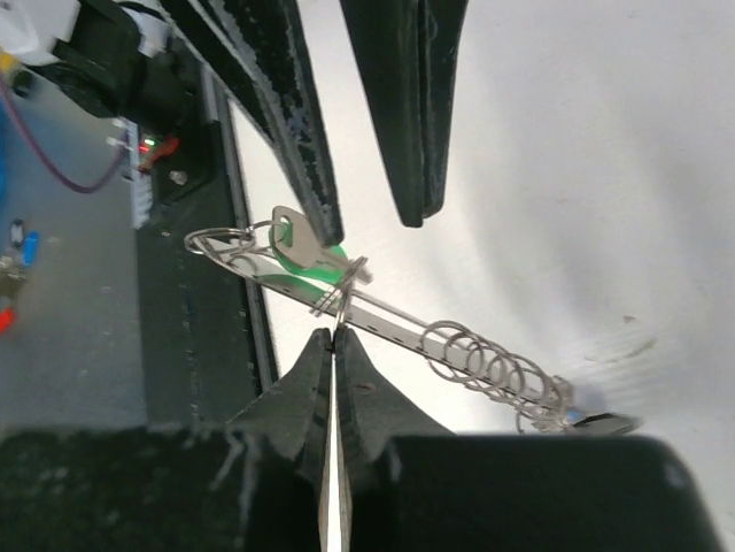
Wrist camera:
Is point (x=516, y=427) nearer the camera than point (x=361, y=375) is? True or false?
false
Relative to the camera, is point (x=732, y=306) nearer than point (x=402, y=220)? True or false?
false
Taking depth into account, what's the distance between point (x=361, y=375) and point (x=732, y=306)? Reply in plain English.
The 3D distance between point (x=361, y=375) and point (x=732, y=306) comes to 9.2 inches.
Note to self: check how much farther point (x=430, y=276) is from the camera than point (x=557, y=430). Reply in plain English.
Compared with point (x=557, y=430), point (x=430, y=276) is farther from the lens by 2.3 inches.
Could you estimate how far point (x=501, y=337) is from the camera? Reply in plain English.
Point (x=501, y=337) is at a depth of 11.9 inches.
Find the distance between point (x=430, y=276) and point (x=501, y=337). Reply in plain English.
From point (x=430, y=276) to point (x=501, y=337) it is 2.4 inches.
Distance of point (x=557, y=430) relative to point (x=402, y=220)? Reply in plain English.
Going straight from point (x=402, y=220) to point (x=557, y=430) covers 8.0 inches.
